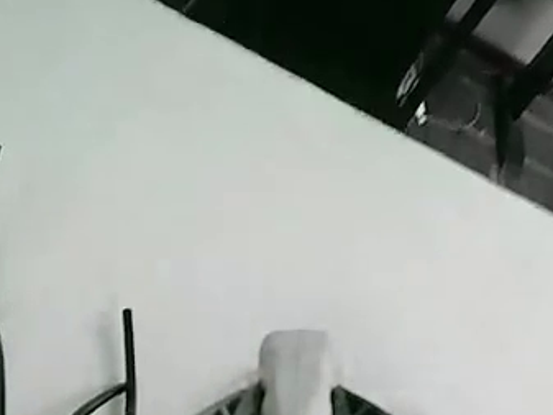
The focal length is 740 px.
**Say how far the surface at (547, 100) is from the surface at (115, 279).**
~1.92 metres.

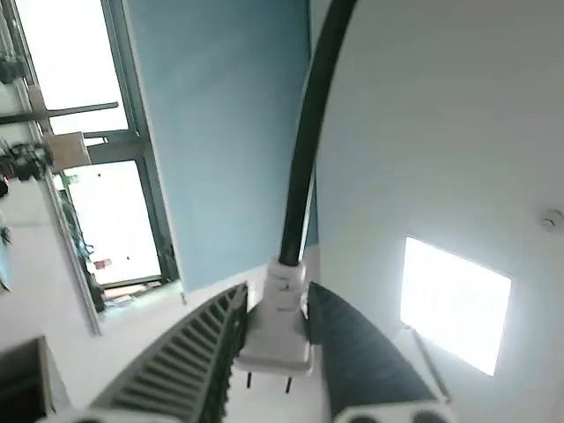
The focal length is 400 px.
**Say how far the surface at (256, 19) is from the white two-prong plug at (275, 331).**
~1.35 metres.

